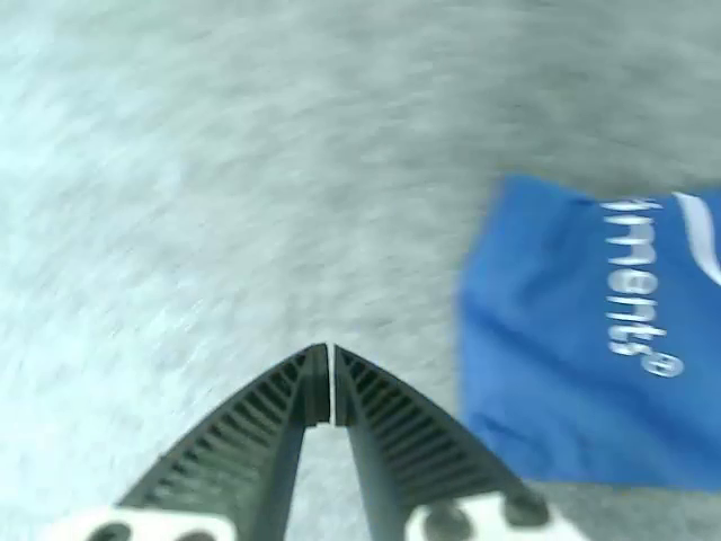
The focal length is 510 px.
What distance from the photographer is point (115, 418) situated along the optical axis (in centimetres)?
26.5

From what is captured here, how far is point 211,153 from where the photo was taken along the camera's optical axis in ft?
0.80

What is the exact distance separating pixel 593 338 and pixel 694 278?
0.174ft

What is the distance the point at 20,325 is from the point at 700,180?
0.34m

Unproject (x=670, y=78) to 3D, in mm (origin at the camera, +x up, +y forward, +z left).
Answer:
(87, 228, -140)

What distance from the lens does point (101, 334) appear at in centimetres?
25.9

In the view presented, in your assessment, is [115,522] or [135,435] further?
[135,435]

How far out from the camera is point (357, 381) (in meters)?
0.12

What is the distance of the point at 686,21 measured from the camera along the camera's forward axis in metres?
0.22

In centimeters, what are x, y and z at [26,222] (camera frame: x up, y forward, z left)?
(2.5, 25.3, 16.5)

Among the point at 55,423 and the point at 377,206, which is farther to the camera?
the point at 55,423

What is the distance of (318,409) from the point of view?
122 mm

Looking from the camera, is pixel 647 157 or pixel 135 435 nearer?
pixel 647 157

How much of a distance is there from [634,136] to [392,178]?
111 mm

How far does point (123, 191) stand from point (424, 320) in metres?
0.16

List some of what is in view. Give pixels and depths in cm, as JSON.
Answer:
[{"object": "blue shirt", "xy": [586, 362], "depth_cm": 24.2}]

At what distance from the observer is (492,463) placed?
0.09 metres

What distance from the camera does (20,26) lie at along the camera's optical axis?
0.24 metres
